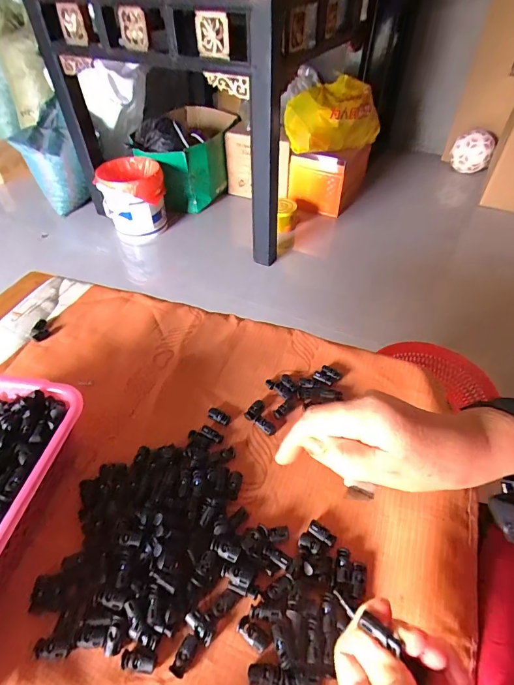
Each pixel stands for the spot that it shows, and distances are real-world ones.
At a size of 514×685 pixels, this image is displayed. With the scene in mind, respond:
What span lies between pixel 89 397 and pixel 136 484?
14.0 centimetres

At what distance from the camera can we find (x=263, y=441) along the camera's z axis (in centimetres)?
42.4

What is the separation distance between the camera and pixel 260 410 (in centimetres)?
44.9

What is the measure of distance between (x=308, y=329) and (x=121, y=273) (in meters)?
1.19

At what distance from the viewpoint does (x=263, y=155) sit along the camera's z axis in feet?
3.97

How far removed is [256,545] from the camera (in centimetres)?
33.4

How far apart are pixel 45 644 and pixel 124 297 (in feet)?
1.45

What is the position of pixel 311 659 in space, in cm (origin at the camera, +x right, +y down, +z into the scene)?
(4.2, 24.4, 28.6)

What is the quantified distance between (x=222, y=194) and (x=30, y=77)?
1092mm

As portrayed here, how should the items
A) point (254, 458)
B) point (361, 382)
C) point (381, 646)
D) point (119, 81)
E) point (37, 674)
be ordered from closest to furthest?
point (381, 646), point (37, 674), point (254, 458), point (361, 382), point (119, 81)

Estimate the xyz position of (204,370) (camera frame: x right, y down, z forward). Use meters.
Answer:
(-0.070, 0.037, 0.496)

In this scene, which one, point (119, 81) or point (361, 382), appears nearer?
point (361, 382)

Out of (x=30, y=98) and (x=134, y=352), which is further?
(x=30, y=98)

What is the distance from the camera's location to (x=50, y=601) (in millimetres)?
319

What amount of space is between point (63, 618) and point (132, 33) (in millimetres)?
1406

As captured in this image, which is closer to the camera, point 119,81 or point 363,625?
point 363,625

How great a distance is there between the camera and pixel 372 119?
5.358 ft

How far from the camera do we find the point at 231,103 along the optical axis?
1773mm

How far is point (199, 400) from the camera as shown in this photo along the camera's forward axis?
46.4 centimetres

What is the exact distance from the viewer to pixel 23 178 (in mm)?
1883

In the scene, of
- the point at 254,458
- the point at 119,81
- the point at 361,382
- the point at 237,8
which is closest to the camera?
the point at 254,458

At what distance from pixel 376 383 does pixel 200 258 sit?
4.957 ft

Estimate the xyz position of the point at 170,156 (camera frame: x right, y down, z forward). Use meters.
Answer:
(-0.359, -0.770, 1.545)
